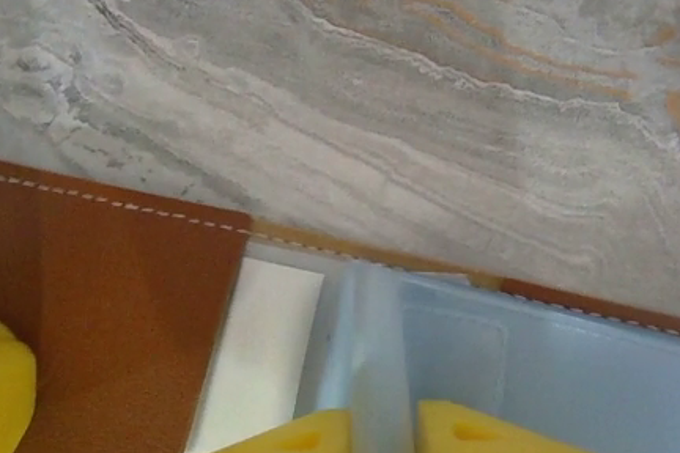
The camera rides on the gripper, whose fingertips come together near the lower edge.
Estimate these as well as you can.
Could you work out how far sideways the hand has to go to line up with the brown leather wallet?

2.0 in left

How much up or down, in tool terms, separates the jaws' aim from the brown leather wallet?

0.5 in up

